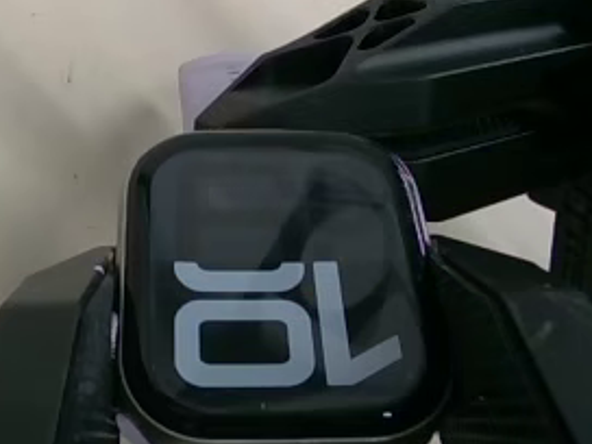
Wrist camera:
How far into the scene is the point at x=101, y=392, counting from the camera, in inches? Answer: 3.2
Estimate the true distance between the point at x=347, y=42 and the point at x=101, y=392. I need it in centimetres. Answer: 6.3
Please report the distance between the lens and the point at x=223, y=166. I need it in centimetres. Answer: 9.8
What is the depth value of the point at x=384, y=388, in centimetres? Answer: 8.6
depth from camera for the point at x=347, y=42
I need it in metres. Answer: 0.122
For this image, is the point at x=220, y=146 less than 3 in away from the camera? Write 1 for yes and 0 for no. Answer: 0
